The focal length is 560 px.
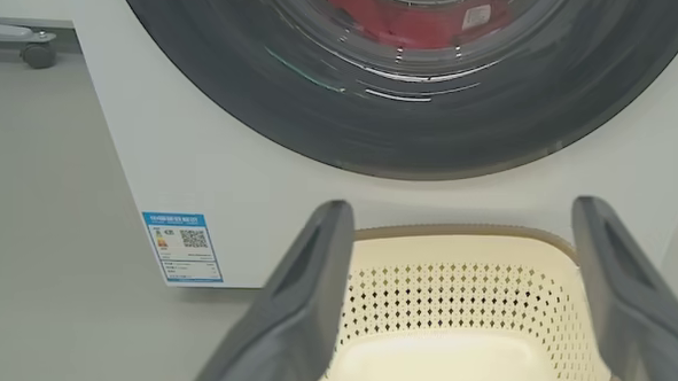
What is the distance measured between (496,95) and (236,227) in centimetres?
26.2

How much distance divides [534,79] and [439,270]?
196 millimetres

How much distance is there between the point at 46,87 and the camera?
926mm

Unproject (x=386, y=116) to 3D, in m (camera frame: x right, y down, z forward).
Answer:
(0.036, -0.054, 0.418)

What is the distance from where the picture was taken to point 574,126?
1.318ft

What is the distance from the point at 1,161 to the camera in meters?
0.80

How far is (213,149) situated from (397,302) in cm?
21.0

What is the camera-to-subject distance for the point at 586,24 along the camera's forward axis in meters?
0.37

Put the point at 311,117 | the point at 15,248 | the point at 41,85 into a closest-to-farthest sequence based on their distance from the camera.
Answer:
1. the point at 311,117
2. the point at 15,248
3. the point at 41,85

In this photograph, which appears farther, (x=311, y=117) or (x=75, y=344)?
(x=75, y=344)

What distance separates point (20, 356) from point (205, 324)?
0.16 meters

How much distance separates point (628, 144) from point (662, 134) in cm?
2.8

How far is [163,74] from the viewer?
44.6cm

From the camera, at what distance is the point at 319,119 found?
420 mm

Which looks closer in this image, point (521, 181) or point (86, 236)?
point (521, 181)

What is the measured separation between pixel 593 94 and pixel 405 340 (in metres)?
0.29

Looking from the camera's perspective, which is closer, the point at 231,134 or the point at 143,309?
the point at 231,134

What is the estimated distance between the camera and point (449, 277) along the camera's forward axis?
1.677 feet

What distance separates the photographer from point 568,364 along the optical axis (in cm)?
48.5

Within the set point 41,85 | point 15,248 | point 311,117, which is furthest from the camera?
point 41,85

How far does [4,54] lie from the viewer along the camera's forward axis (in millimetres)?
999

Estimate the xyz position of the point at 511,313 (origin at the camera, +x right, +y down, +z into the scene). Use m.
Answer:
(0.162, 0.117, 0.525)

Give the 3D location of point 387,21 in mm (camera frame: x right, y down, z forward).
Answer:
(37, -130, 426)
